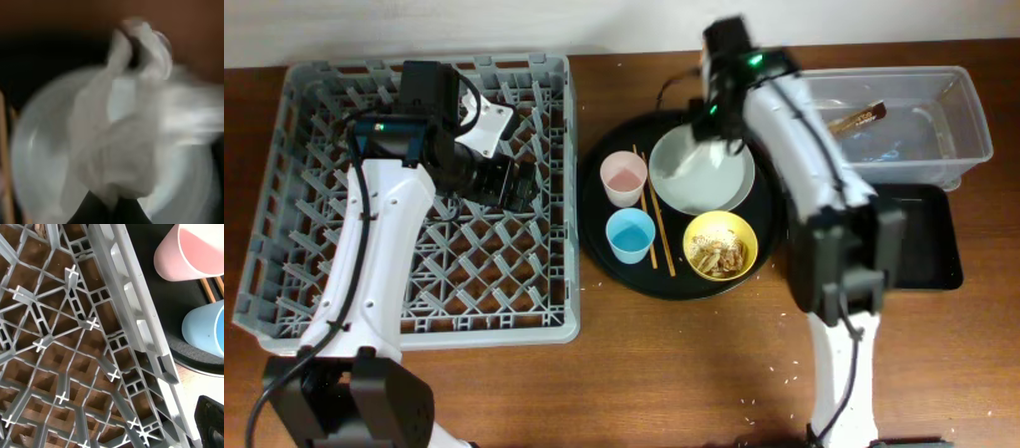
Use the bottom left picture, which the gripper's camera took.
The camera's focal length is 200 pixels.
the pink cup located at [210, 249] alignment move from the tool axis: 12.7 cm to the right; 6.1 cm up
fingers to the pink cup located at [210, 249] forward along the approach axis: 17.8 cm
